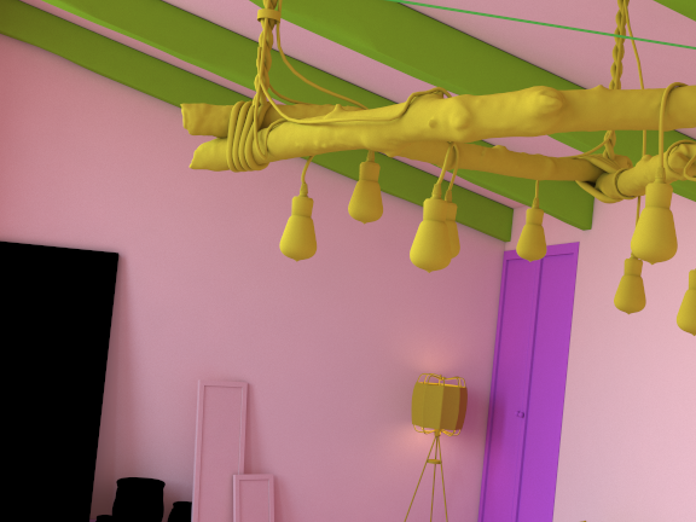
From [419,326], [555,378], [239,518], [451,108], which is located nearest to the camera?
[451,108]

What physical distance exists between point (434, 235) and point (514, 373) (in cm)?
625

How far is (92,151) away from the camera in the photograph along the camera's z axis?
8.59 metres

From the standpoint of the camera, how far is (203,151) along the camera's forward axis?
3132 millimetres

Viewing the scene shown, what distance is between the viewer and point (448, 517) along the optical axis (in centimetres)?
900

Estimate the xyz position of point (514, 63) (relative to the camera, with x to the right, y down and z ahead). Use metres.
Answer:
(0.83, -0.99, 5.35)

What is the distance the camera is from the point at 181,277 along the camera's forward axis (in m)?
8.68

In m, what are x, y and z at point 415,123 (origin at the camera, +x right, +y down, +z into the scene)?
(0.16, -0.33, 2.57)

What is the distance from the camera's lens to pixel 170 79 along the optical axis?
858 centimetres

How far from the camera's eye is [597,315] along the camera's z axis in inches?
278

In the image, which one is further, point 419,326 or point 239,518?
point 419,326

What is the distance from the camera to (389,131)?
2637 mm

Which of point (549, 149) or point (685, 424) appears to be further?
point (549, 149)

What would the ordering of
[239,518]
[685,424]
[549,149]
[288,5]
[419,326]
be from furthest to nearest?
[419,326]
[239,518]
[549,149]
[685,424]
[288,5]

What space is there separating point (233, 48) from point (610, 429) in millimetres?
3395

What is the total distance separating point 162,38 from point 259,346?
2855mm

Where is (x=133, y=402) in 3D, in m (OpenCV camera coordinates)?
(-1.68, 1.12, 8.58)

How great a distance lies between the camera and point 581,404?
7145 millimetres

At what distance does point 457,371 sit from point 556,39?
180 inches

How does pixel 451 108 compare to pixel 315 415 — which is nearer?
pixel 451 108

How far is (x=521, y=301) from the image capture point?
28.4ft

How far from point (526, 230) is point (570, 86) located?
6.88ft

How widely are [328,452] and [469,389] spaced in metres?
1.31
